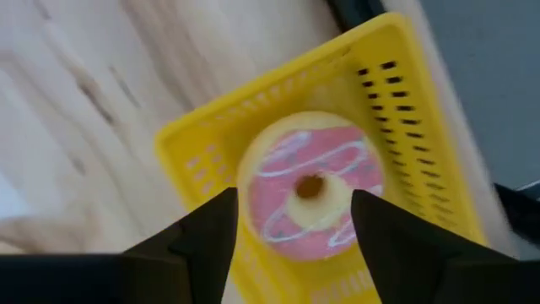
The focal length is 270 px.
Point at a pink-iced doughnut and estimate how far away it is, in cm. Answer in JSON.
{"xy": [312, 144], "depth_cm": 13.9}
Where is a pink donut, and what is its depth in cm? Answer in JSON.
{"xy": [331, 151], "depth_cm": 14.0}
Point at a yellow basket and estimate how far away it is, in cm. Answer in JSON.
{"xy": [359, 79], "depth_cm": 15.5}
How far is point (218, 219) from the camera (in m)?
0.078
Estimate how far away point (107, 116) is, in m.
0.170
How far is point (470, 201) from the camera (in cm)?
11.9
